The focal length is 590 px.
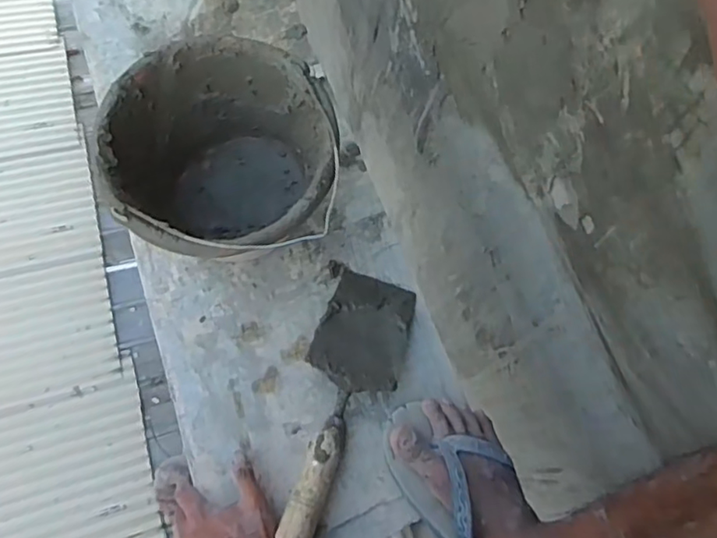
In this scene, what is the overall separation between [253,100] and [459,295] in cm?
59.6

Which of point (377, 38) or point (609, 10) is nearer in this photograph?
point (609, 10)

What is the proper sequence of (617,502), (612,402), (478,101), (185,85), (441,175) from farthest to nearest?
(441,175)
(478,101)
(612,402)
(185,85)
(617,502)

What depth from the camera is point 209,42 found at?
605 millimetres

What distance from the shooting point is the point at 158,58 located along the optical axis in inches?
23.61

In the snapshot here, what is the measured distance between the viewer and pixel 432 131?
1000 millimetres

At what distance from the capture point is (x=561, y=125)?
0.628 m

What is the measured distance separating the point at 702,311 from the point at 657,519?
18.0cm

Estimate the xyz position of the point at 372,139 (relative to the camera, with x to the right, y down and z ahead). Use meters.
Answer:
(0.033, -0.294, 1.323)

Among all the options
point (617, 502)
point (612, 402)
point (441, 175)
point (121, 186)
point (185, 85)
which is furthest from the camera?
point (441, 175)

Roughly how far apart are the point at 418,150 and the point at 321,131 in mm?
535

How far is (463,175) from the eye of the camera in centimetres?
93.3

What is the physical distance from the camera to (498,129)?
2.525 feet

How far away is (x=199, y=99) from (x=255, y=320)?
25.9cm

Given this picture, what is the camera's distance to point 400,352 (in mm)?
640

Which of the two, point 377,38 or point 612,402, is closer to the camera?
point 612,402

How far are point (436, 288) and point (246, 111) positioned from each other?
66.9 centimetres

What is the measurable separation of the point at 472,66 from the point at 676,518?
573 mm

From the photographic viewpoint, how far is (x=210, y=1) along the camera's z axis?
81.4cm

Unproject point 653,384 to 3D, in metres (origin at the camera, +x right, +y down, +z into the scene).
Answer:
(0.298, 0.115, 0.616)

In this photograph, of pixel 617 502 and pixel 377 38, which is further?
pixel 377 38

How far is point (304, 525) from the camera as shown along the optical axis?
1.850 ft

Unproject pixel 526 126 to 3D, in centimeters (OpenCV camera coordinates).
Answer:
(19.9, -16.9, 69.5)
